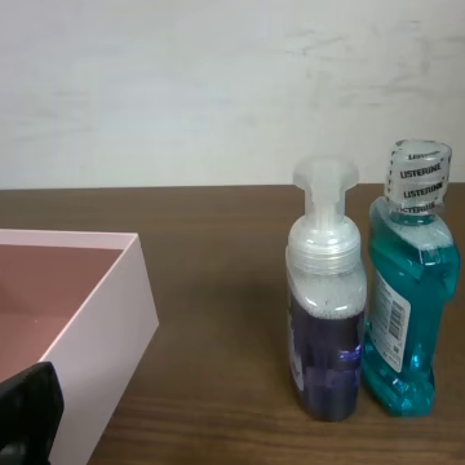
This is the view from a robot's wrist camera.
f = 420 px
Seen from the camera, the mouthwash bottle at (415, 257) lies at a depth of two hundred sixteen millimetres.
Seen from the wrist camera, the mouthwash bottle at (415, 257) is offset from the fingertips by seventy-nine millimetres right.
